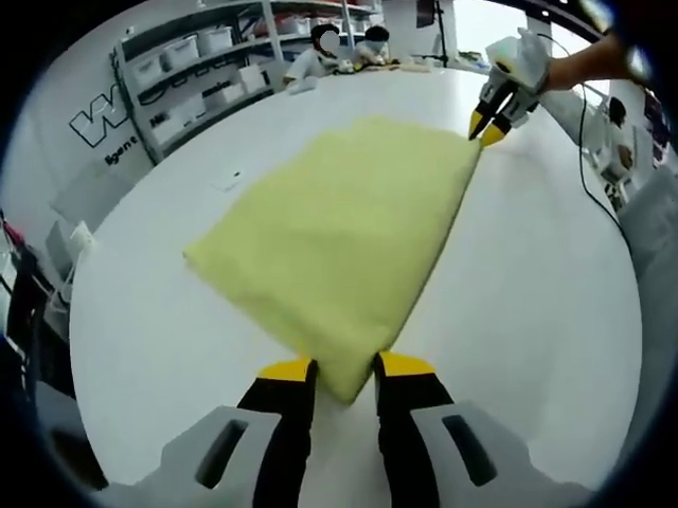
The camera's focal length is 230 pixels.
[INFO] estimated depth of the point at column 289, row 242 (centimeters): 18.3
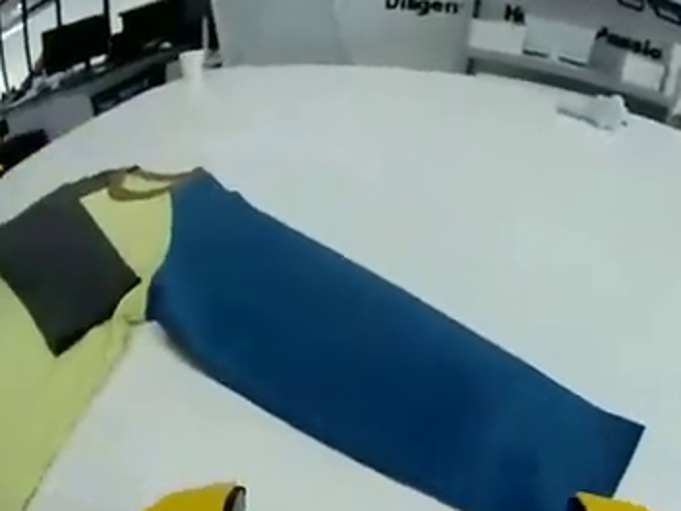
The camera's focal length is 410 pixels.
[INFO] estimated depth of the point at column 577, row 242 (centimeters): 30.5
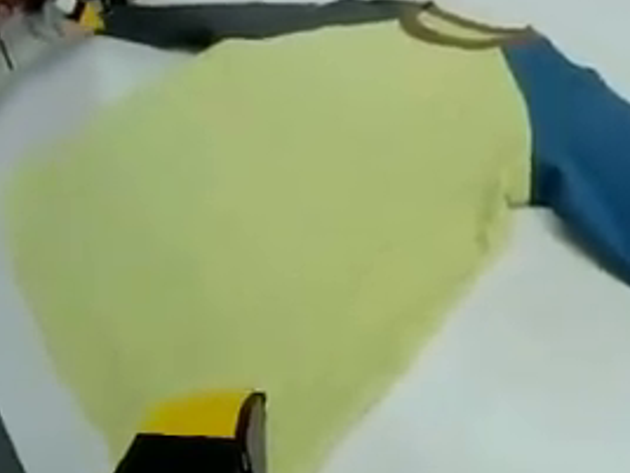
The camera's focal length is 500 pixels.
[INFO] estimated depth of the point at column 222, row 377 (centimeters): 22.1
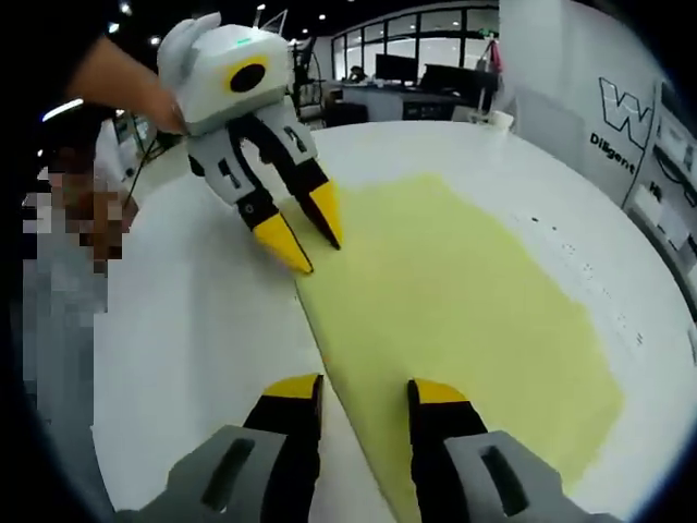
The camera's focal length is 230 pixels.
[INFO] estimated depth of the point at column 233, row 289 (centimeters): 16.8
